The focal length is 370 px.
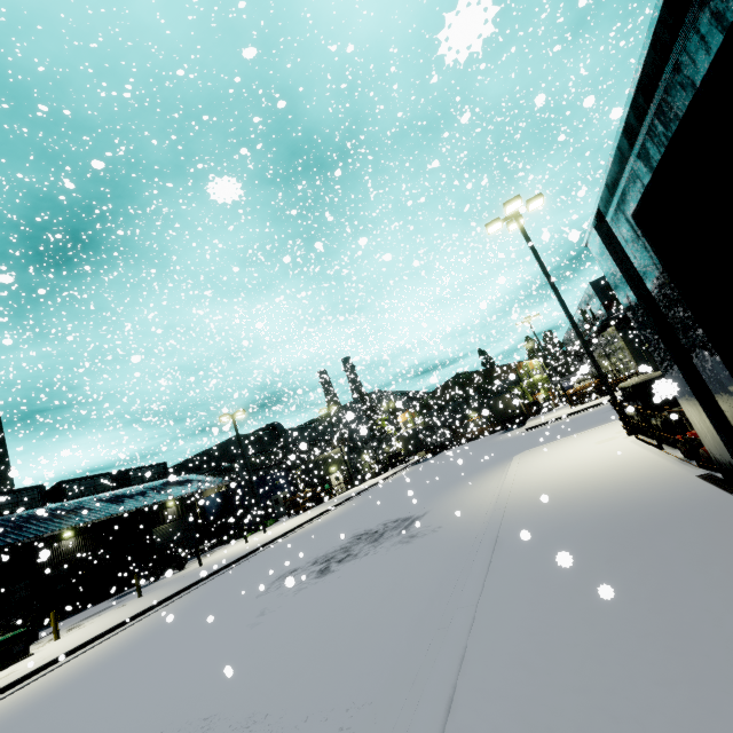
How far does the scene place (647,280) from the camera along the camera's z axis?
6.05m

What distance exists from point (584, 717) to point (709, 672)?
1027mm

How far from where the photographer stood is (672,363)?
607 centimetres

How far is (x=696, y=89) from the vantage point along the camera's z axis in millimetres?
3203

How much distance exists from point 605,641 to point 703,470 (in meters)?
5.49

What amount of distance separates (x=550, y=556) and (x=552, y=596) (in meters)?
1.31

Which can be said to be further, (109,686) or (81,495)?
(81,495)

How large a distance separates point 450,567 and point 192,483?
122 ft

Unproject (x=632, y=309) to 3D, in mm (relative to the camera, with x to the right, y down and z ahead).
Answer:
(4850, -1033, 6676)

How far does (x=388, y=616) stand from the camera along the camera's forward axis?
6648 millimetres

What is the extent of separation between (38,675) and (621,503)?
59.0ft

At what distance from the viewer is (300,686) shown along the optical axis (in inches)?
214

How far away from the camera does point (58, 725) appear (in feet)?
24.5

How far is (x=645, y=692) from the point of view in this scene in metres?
2.90

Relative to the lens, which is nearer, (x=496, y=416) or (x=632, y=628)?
(x=632, y=628)

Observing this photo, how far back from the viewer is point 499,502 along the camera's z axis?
10469mm

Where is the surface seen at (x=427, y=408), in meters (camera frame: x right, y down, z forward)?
(10.22, 6.97, 61.12)

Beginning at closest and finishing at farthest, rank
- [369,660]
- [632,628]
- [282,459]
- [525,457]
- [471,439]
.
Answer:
1. [632,628]
2. [369,660]
3. [525,457]
4. [282,459]
5. [471,439]

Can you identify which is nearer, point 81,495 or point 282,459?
point 81,495

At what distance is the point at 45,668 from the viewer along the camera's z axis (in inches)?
484

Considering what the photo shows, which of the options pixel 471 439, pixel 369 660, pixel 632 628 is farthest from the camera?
pixel 471 439

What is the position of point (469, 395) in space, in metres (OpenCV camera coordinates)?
(16.34, 4.65, 58.41)

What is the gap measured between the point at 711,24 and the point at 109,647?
19.1m
